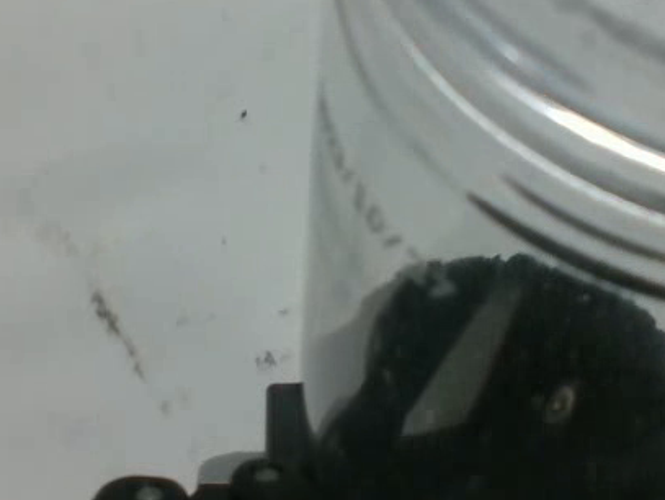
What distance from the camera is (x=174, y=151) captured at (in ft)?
1.240

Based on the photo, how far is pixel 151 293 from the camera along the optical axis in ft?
1.135

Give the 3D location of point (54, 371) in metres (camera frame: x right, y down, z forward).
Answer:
(-0.094, 0.042, 0.333)

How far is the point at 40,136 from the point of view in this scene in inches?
15.19

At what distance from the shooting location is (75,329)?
0.341m

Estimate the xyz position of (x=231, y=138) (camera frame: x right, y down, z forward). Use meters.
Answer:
(-0.039, -0.043, 0.379)

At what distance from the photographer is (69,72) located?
0.402m

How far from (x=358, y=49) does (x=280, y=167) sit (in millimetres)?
59

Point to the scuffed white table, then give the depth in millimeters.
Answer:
(5, 187), 375 millimeters

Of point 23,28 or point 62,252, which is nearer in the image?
point 62,252

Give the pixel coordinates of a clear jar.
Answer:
(543, 187)

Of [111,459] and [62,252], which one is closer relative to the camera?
[111,459]

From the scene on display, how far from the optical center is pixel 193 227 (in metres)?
0.359

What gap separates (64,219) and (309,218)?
0.092 m

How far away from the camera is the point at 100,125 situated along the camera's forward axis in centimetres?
38.7

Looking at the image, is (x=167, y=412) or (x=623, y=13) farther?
(x=623, y=13)

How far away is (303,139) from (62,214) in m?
0.095

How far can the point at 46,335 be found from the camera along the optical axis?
34.0 centimetres

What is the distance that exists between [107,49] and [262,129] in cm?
8.0
